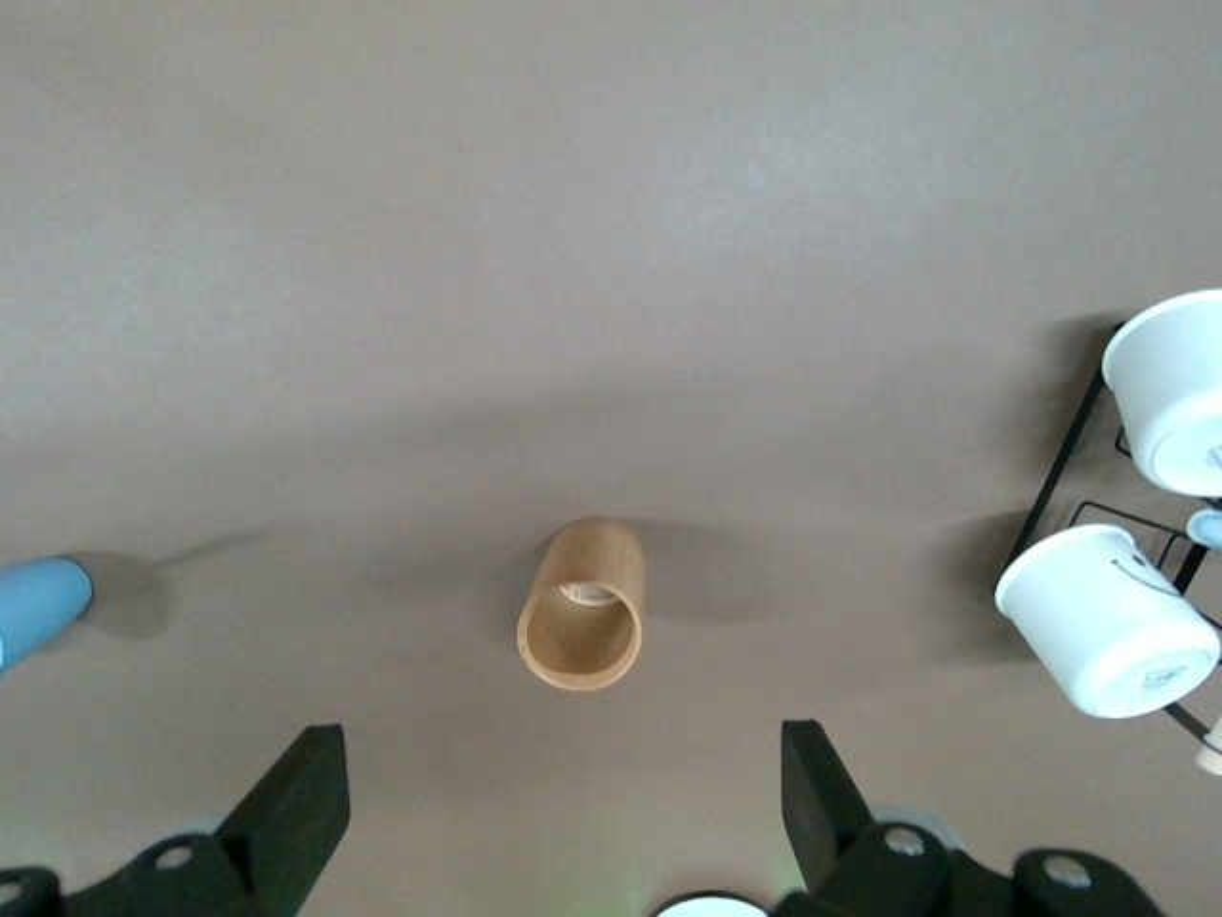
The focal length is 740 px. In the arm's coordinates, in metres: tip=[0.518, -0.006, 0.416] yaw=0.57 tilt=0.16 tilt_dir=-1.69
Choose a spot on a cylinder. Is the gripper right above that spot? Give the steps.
Cylinder: pixel (579, 625)
Spot straight below the gripper: (649, 412)
Offset right in the picture ≈ -0.051 m
Offset up in the picture ≈ -0.153 m
Picture right, in the arm's axes = (cos(yaw), sin(yaw)) = (cos(0.57), sin(0.57)) = (0.842, 0.540)
Picture up, in the arm's axes = (-sin(yaw), cos(yaw)) = (-0.540, 0.842)
Move = offset right * picture right + offset up * picture up = -0.051 * (0.842, 0.540) + (-0.153) * (-0.540, 0.842) = (0.040, -0.156) m
Goal = tip + move = (0.518, -0.006) + (0.040, -0.156) = (0.558, -0.162) m
Length of the move = sqrt(0.040^2 + (-0.156)^2) = 0.161 m
Lined up (within 0.02 m)? 0.161 >= 0.02, so no
